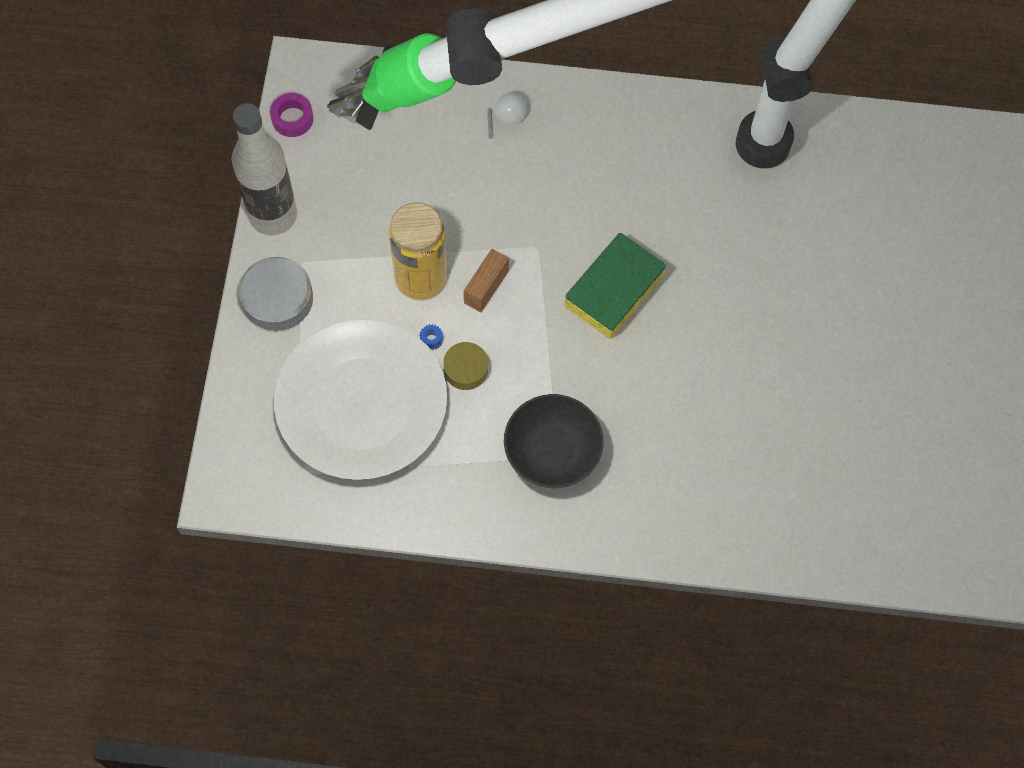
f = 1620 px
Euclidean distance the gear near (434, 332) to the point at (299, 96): 36 centimeters
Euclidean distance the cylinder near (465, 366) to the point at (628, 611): 98 centimeters
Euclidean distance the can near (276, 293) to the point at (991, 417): 85 centimeters
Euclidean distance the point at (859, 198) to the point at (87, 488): 148 centimeters
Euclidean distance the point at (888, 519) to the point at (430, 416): 54 centimeters
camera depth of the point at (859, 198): 201 centimeters
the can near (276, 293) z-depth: 191 centimeters
